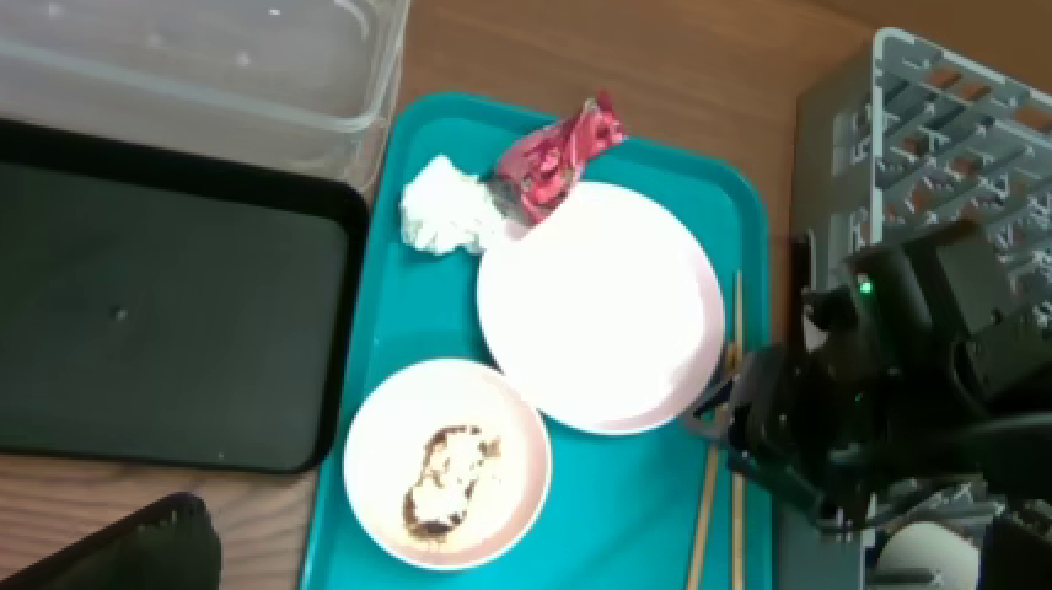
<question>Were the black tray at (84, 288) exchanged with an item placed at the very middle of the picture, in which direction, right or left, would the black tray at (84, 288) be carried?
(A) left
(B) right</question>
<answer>B</answer>
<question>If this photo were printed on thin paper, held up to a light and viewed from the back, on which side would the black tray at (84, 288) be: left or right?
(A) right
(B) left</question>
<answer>A</answer>
